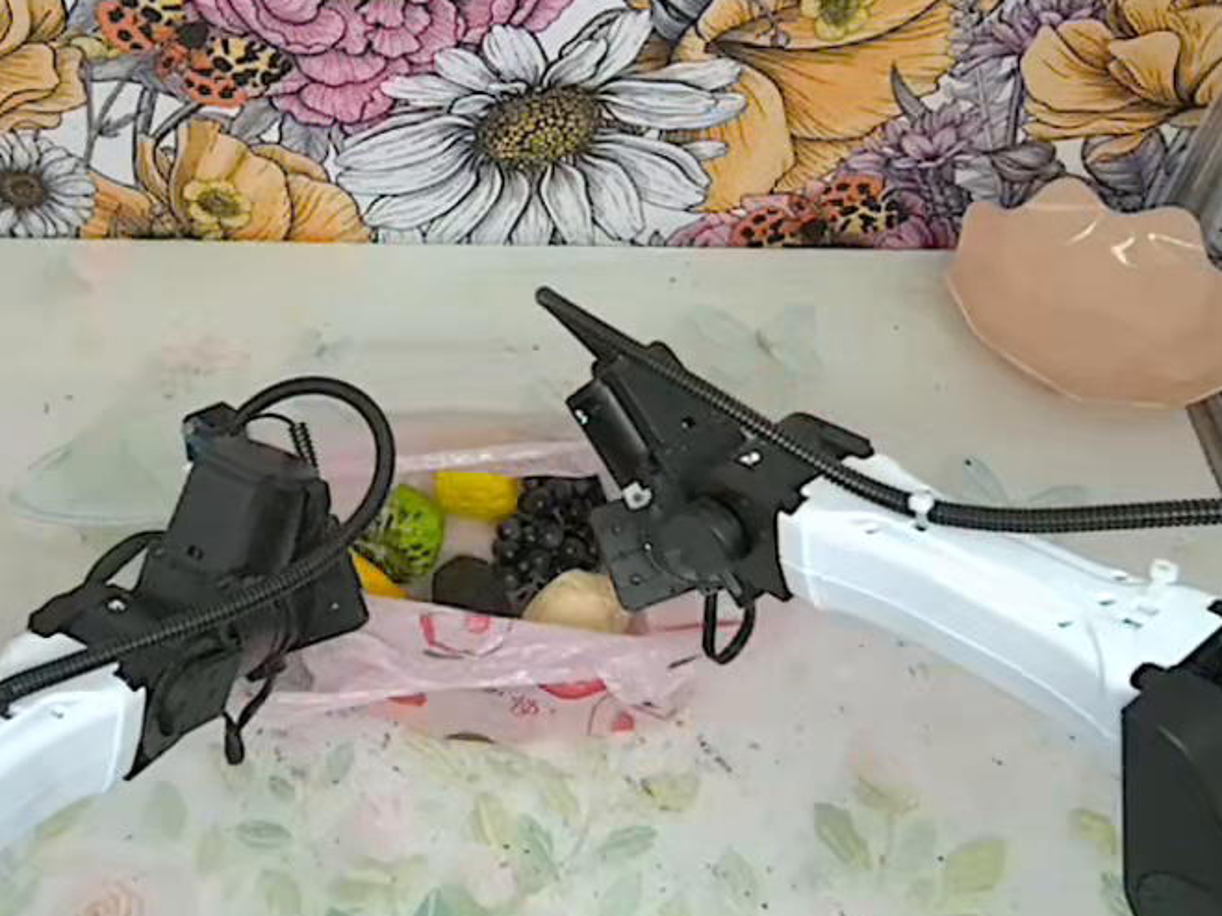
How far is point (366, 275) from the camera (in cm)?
125.6
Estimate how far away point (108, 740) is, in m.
0.59
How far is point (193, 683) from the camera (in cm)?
63.1
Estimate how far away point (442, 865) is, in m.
0.90
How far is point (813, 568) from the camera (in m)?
0.64
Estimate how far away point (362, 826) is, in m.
0.93
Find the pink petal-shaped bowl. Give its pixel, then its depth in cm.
(1115, 301), 121.0 cm
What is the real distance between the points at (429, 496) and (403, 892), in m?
0.28
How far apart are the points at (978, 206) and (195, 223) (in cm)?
68.6
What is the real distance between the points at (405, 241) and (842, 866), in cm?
64.3
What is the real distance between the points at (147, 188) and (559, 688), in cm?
60.9
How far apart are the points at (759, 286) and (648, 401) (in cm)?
55.6
